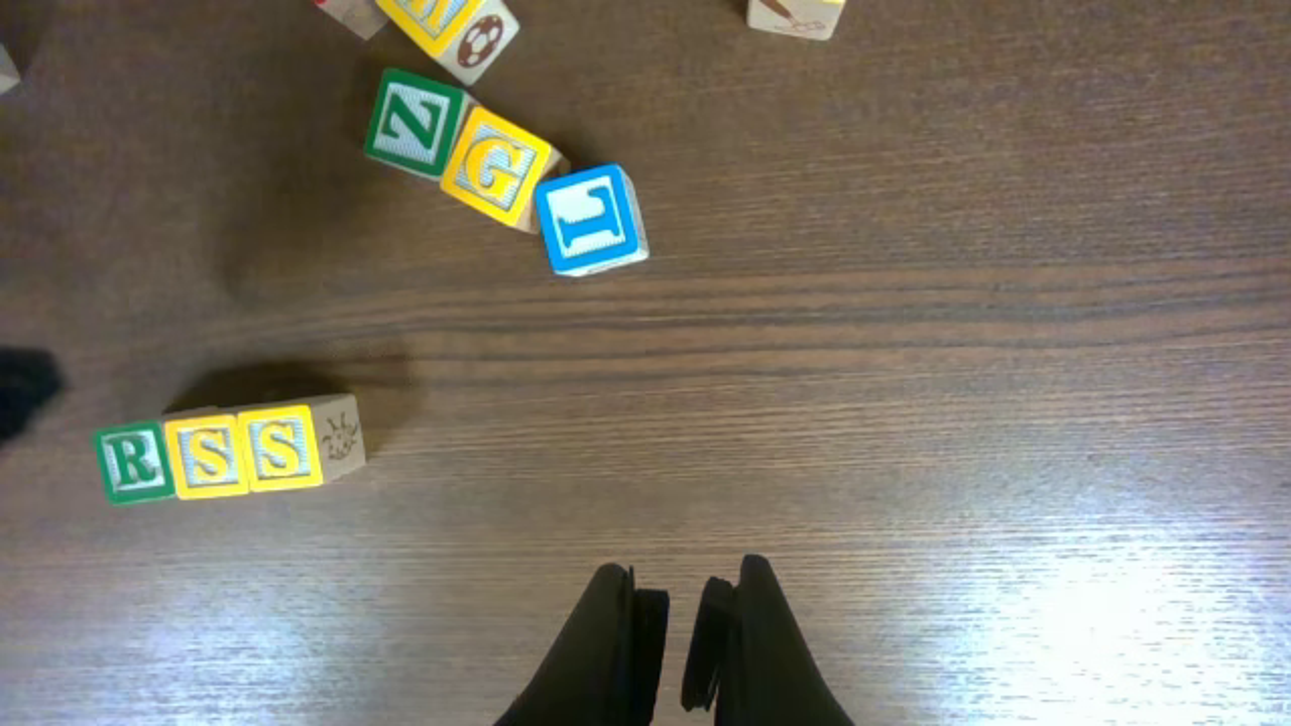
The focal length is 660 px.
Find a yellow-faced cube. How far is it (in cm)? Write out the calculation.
Location: (204, 446)
Opposite edges: (199, 419), (213, 496)
Size in the image = √((213 − 199)² + (496 − 419)²) = 78 px
Actual size ≈ 3.0 cm
Depth = focal length × actual size / size in the image = 660 × 3.0 / 78 = 25.4 cm
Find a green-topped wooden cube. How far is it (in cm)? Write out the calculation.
Location: (132, 456)
Opposite edges: (127, 426), (142, 501)
Size in the image = √((142 − 127)² + (501 − 426)²) = 76 px
Actual size ≈ 2.9 cm
Depth = focal length × actual size / size in the image = 660 × 2.9 / 76 = 25.2 cm
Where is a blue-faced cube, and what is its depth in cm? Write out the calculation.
Location: (590, 214)
Opposite edges: (579, 174), (603, 270)
Size in the image = √((603 − 579)² + (270 − 174)²) = 99 px
Actual size ≈ 3.2 cm
Depth = focal length × actual size / size in the image = 660 × 3.2 / 99 = 21.3 cm
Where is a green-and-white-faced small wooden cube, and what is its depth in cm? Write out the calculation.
Location: (424, 107)
Opposite edges: (403, 167), (430, 81)
Size in the image = √((430 − 403)² + (167 − 81)²) = 90 px
Actual size ≈ 3.0 cm
Depth = focal length × actual size / size in the image = 660 × 3.0 / 90 = 22.0 cm
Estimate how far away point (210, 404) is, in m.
0.274
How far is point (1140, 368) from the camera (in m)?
0.229
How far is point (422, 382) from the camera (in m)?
0.262
